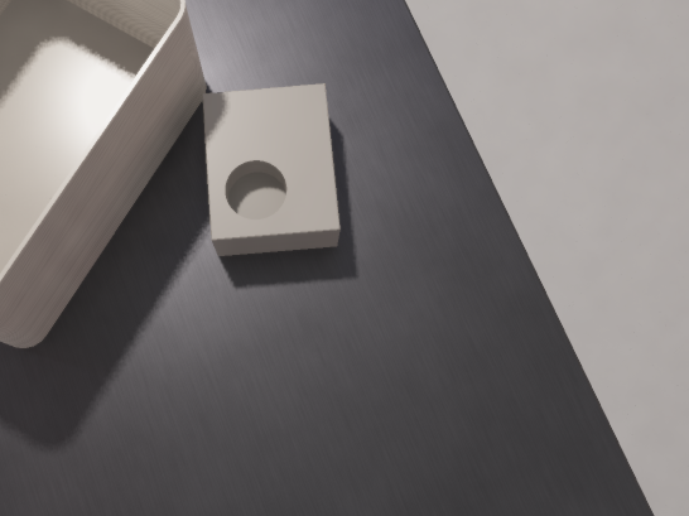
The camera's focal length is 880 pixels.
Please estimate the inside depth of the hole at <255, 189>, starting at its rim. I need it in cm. 2
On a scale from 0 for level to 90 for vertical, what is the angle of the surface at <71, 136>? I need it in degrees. 0
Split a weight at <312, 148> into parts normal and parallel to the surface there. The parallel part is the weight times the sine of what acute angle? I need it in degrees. 0
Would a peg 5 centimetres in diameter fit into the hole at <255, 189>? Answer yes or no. No
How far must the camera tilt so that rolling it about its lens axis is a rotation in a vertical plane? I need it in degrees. 77
